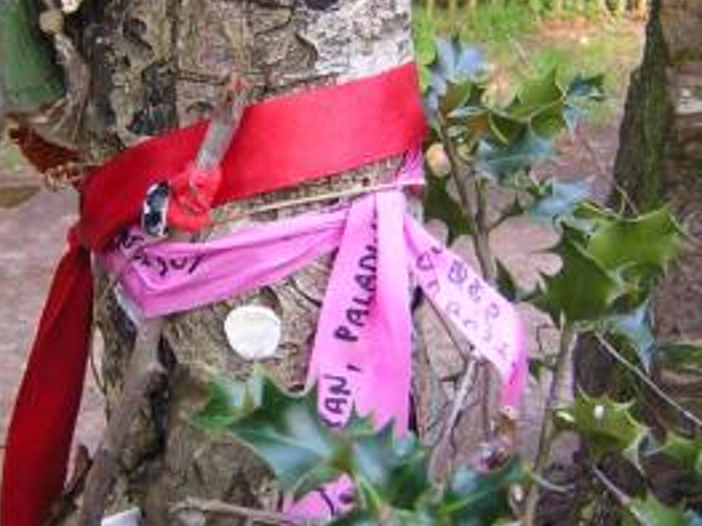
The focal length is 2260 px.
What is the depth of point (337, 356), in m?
1.178
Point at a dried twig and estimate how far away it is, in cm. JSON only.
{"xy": [113, 452], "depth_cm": 122.4}
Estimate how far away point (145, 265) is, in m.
1.202
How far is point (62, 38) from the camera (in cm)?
119.8
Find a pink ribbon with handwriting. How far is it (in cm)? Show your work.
Location: (348, 308)
Edge pixels: (129, 233), (524, 383)
Size in pixels = √((524 − 129)² + (383 − 233)²) = 423 px
Actual size ≈ 22.0 cm
Depth = focal length × actual size / size in pixels = 2260 × 22.0 / 423 = 117.5 cm
